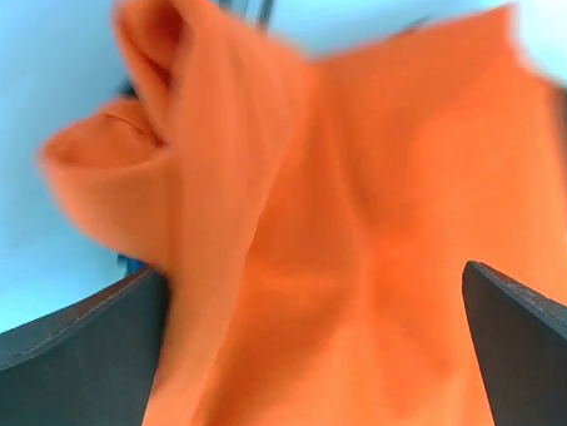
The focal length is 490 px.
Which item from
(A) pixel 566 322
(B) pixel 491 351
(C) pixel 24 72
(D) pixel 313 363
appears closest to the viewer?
(A) pixel 566 322

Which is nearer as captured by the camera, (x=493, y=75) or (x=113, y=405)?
(x=113, y=405)

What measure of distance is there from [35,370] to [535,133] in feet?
0.707

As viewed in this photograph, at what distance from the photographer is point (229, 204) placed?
0.142 meters

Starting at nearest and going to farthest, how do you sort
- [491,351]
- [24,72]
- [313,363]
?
[491,351], [313,363], [24,72]

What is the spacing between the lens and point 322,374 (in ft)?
0.614

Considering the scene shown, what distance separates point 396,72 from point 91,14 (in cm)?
14.3

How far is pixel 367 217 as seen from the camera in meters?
0.225

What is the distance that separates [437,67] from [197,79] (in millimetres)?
127

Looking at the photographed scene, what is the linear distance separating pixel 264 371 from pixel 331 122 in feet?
0.383

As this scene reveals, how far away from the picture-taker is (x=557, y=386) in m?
0.086

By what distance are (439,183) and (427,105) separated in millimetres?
36

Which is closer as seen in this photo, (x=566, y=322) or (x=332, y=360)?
(x=566, y=322)

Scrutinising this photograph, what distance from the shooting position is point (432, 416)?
215 mm

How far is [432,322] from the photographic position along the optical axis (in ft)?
0.717

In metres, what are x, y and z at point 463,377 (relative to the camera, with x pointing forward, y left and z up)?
(0.218, -0.083, -0.075)

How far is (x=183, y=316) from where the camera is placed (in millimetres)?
140

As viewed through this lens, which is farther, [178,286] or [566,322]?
[178,286]

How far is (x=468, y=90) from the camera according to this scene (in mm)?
215

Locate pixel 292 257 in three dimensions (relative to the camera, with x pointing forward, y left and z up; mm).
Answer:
(205, -4, -18)

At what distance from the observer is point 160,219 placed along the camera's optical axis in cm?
13.9

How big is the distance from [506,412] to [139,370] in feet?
0.295

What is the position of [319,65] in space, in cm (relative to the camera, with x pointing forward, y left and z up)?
(24.1, -1.8, 7.2)
